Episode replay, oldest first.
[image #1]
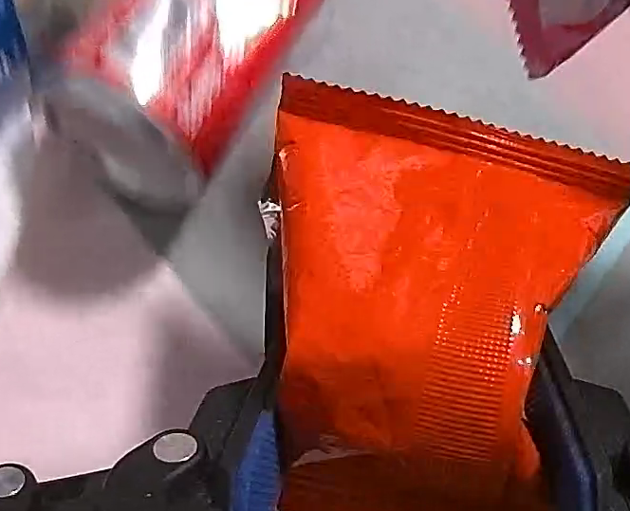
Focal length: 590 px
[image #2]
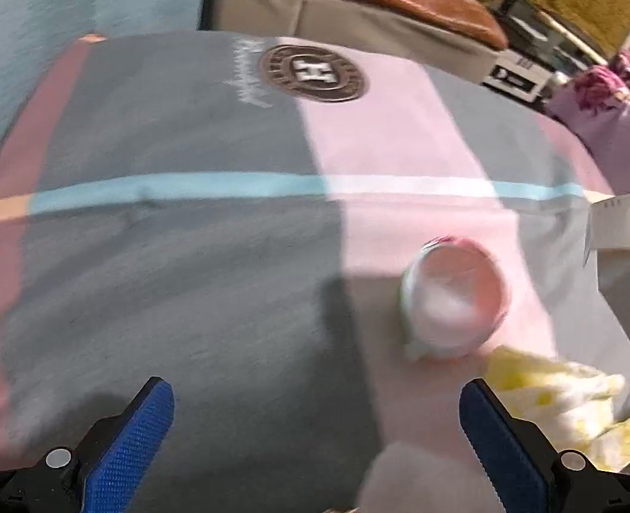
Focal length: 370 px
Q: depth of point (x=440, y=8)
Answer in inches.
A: In this image, the depth of point (x=440, y=8) is roughly 33.3 inches.
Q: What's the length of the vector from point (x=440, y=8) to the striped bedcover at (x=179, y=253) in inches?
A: As the crow flies, point (x=440, y=8) to the striped bedcover at (x=179, y=253) is 42.6 inches.
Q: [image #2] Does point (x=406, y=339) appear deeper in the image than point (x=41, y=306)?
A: yep
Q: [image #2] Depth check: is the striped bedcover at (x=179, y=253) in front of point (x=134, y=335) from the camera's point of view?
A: nope
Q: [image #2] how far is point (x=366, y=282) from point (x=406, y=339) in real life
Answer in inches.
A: The distance separating point (x=406, y=339) and point (x=366, y=282) is roughly 1.3 inches.
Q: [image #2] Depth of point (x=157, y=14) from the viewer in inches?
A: Point (x=157, y=14) sits 18.4 inches from the camera.
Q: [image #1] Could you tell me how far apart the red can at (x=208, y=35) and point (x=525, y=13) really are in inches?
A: Measured in 3D, the distance from the red can at (x=208, y=35) to point (x=525, y=13) is 3.3 inches.
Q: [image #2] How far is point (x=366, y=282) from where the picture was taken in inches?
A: Looking through the camera, point (x=366, y=282) is about 6.9 inches away.
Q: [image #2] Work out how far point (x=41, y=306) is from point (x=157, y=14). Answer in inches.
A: The 3D distance between point (x=41, y=306) and point (x=157, y=14) comes to 22.0 inches.
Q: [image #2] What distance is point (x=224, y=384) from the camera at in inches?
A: The distance between the lens and point (x=224, y=384) is 5.3 inches.
